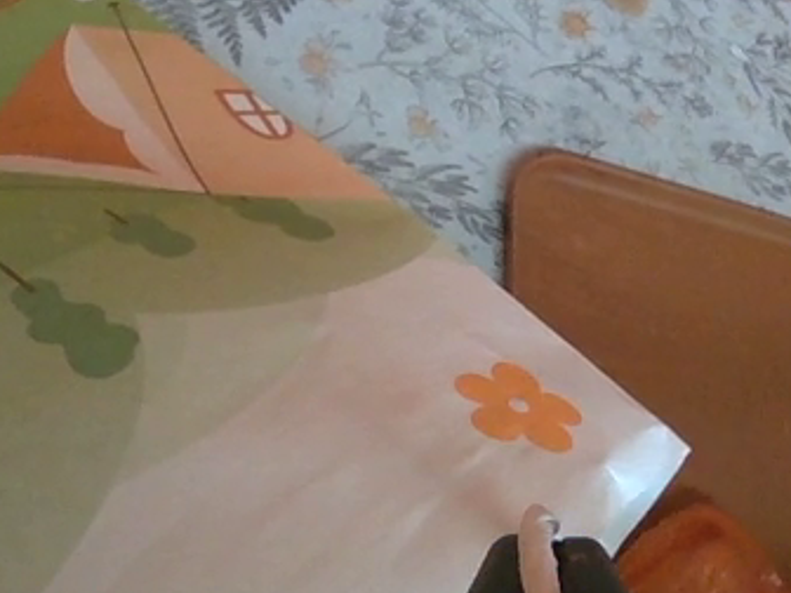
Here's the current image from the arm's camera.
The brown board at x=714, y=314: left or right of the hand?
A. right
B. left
A
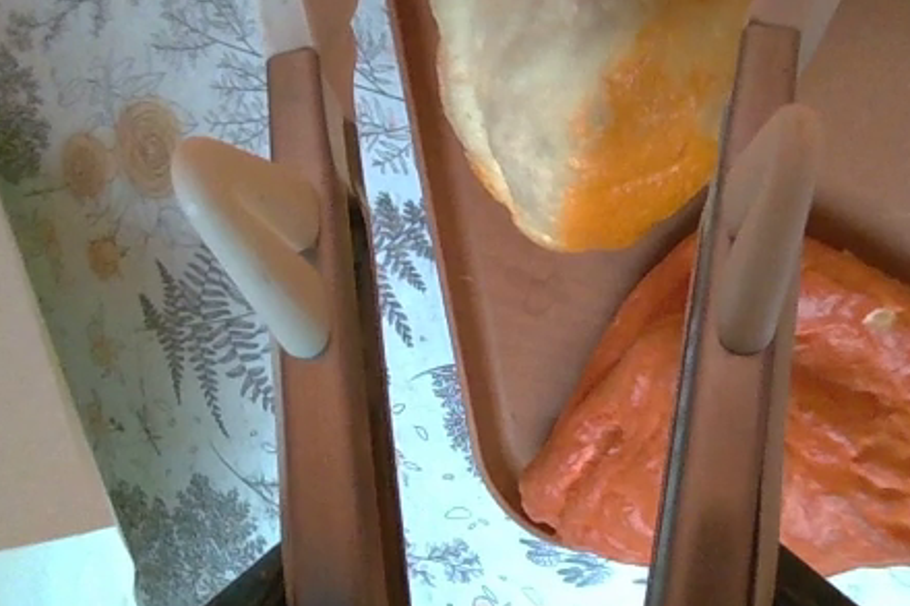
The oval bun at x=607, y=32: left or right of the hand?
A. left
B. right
B
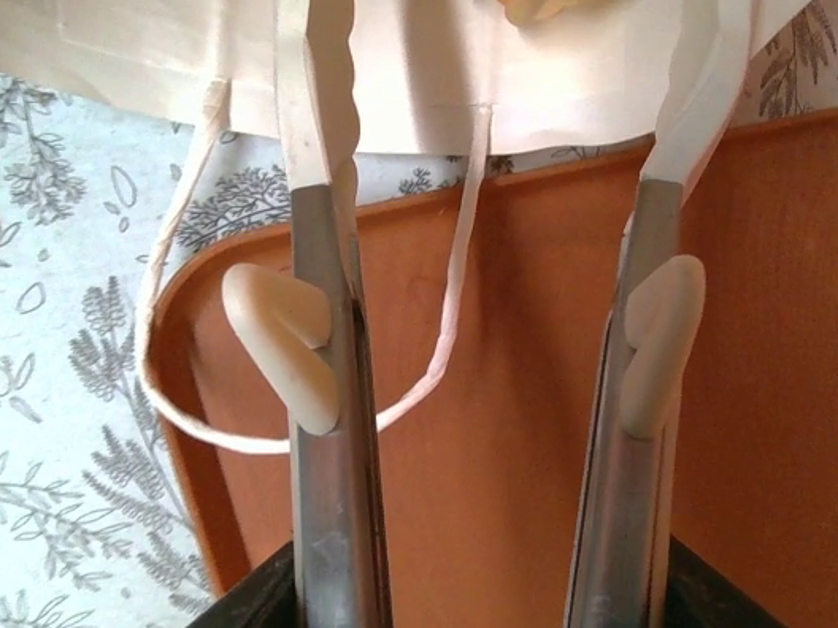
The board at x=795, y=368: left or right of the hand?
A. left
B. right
B
